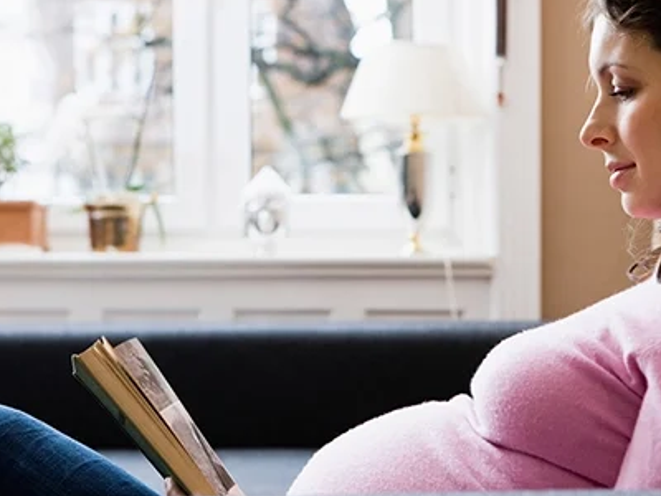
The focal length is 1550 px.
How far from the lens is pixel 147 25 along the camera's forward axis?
12.7 feet

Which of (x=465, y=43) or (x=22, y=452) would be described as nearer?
(x=22, y=452)

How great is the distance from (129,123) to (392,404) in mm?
1462

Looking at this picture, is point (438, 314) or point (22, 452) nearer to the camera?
point (22, 452)

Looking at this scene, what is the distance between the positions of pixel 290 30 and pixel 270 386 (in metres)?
1.40

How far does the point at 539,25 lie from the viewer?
345cm

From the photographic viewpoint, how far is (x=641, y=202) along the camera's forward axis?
1480mm

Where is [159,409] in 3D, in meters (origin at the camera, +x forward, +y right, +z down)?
(1.53, -0.17, 0.16)

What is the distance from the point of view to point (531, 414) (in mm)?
1407

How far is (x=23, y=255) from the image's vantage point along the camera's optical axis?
360 cm

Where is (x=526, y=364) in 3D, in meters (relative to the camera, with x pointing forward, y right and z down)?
(1.43, 0.18, 0.11)

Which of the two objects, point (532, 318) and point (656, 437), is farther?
point (532, 318)

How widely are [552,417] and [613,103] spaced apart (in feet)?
1.05

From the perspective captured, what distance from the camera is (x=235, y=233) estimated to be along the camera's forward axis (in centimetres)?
385

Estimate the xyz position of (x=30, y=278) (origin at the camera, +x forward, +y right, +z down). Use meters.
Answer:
(3.51, -0.68, 0.07)

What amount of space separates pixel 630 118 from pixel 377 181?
2406 millimetres

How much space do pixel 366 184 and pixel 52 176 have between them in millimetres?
781

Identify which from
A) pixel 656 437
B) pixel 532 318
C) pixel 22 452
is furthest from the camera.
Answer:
pixel 532 318

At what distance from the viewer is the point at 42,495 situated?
58.6 inches

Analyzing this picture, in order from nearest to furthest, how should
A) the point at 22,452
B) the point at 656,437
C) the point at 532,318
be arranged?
the point at 656,437 < the point at 22,452 < the point at 532,318

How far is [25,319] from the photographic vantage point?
3.55 meters

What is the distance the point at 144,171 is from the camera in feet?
12.7

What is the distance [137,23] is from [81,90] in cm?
22
